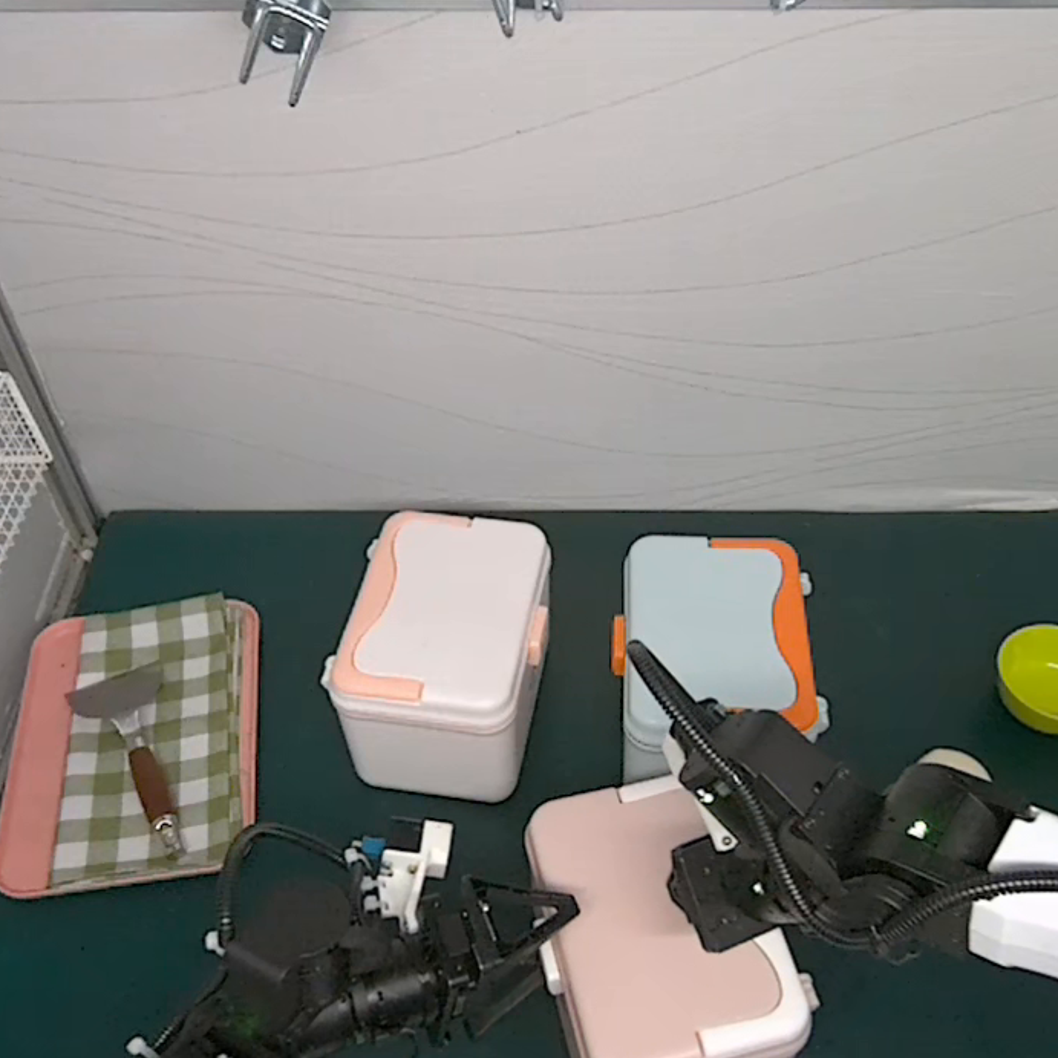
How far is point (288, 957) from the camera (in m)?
0.627
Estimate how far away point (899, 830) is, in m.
0.545
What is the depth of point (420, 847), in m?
0.783
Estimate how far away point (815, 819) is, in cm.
57.8
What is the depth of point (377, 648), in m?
0.929
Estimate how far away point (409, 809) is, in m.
1.041
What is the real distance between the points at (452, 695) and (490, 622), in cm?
8.1
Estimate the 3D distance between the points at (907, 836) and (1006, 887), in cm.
6.0
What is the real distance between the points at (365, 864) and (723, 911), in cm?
25.3
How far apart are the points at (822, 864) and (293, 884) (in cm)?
30.9
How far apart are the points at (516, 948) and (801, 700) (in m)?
0.324
